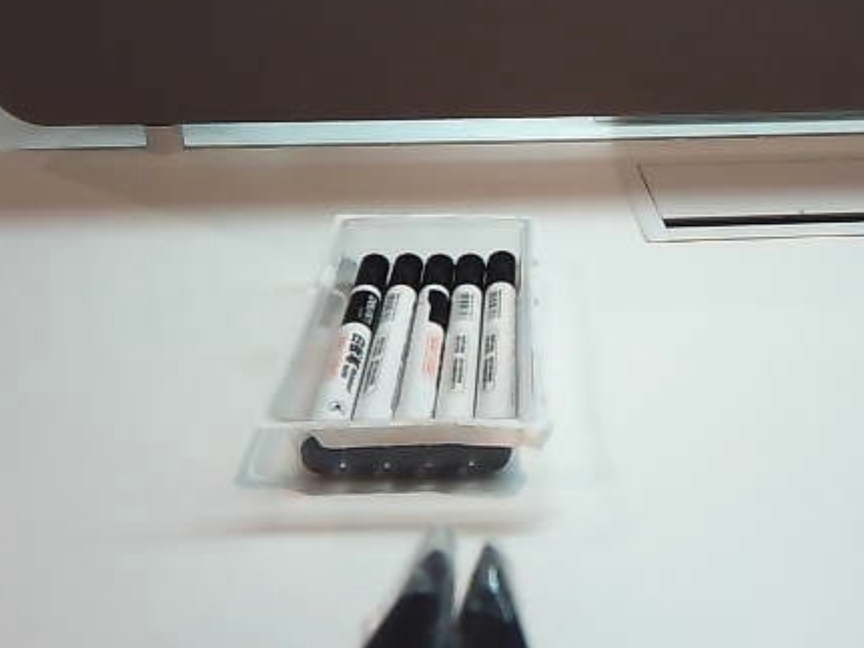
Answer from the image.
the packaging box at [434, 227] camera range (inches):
19
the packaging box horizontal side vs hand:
left
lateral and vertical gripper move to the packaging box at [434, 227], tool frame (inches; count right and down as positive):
(-2, 6)
